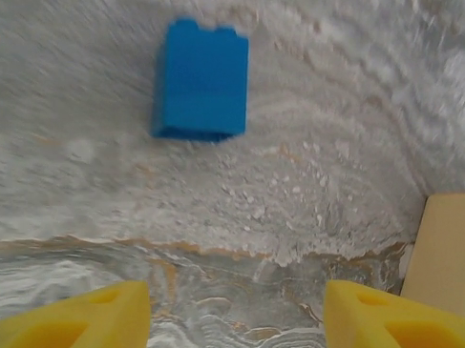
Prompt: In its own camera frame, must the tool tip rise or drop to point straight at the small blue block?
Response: Seen from the hand camera, aiming at the small blue block calls for a shift up.

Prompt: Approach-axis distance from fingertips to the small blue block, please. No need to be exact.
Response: The forward offset of the small blue block from the gripper's fingertips along the approach axis is 0.07 m.

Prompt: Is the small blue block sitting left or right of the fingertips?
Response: With respect to the fingers, the small blue block is located on the left.

